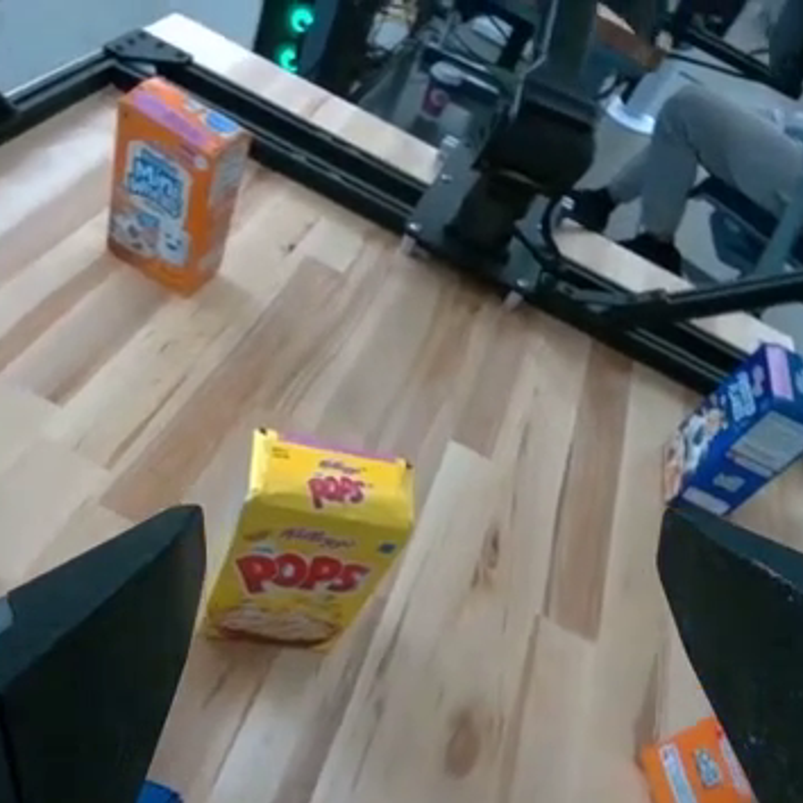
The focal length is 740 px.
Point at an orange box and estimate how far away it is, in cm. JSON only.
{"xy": [180, 155], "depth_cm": 45.2}
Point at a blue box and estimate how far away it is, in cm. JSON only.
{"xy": [756, 423], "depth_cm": 49.1}
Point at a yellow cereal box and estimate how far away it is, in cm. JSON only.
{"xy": [327, 520], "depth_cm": 30.6}
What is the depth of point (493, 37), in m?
2.880
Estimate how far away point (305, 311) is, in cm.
56.3
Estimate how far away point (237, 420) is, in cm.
47.5
